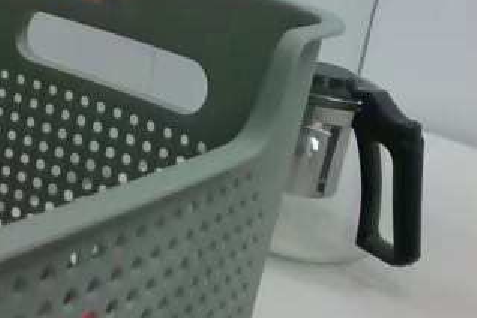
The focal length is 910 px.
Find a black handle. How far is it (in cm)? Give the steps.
Position in the image: (380, 125)
Edges: (386, 92), (393, 265)
Span in pixels = √((393 − 386)² + (265 − 92)²) = 173 px
Physical span ≈ 10.9 cm
Depth = focal length × physical span / span in pixels = 910 × 10.9 / 173 = 57.3 cm
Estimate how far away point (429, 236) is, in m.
0.697
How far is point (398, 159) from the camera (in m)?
0.563
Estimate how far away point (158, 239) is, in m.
0.272
